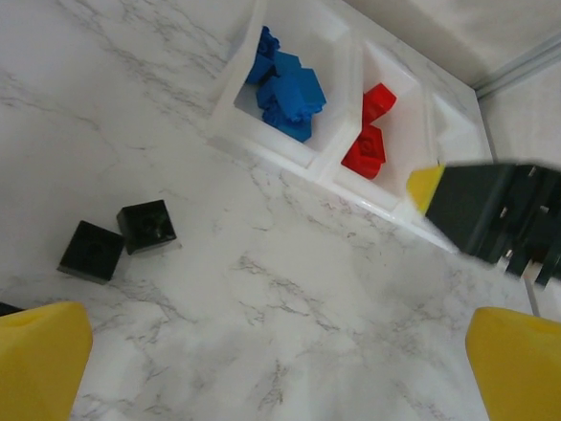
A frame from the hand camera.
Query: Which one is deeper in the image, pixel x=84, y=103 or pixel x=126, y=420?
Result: pixel x=84, y=103
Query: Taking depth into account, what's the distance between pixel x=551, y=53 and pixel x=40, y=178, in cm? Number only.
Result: 86.1
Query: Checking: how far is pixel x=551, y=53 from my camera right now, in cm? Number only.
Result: 70.7
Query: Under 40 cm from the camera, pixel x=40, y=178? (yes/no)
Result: yes
